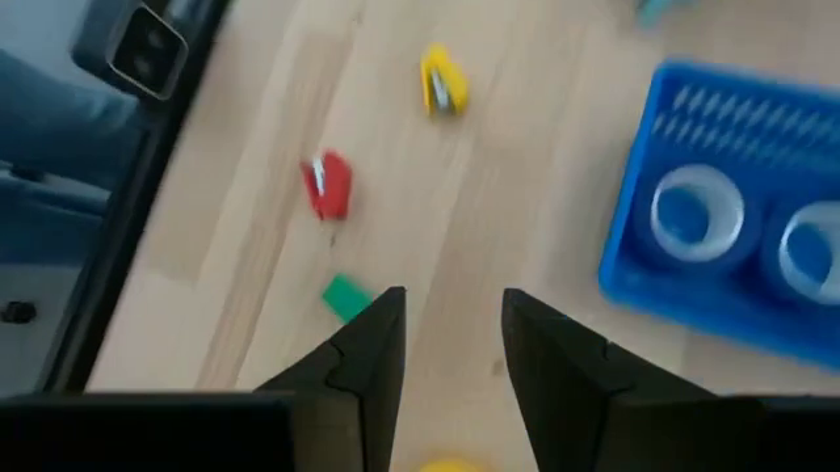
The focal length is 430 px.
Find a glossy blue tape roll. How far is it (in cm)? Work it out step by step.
Position in the image: (696, 216)
Edge pixels: (696, 164), (696, 273)
Size in the image = 273 - 164 = 109 px
True size ≈ 5.6 cm
Distance from the camera = focal length × true size / size in the image = 430 × 5.6 / 109 = 22.1 cm
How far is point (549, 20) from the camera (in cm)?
26.0
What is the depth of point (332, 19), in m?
0.276
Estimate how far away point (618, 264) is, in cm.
23.5
